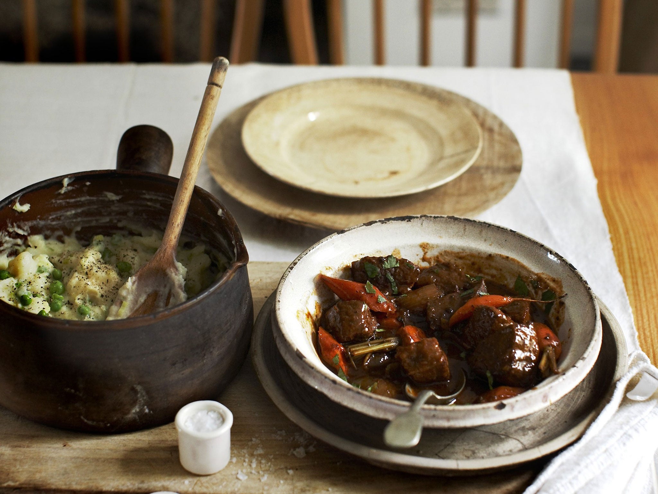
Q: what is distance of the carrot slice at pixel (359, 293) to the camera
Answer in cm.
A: 78.6 cm
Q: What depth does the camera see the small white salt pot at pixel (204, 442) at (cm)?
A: 68.1 cm
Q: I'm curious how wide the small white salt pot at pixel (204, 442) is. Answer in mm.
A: 36 mm
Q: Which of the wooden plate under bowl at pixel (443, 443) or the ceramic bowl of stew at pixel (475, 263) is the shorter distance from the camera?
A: the wooden plate under bowl
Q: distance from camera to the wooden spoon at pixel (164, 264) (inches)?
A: 30.3 in
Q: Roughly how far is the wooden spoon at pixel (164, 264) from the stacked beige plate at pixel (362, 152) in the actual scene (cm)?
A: 35.2 cm
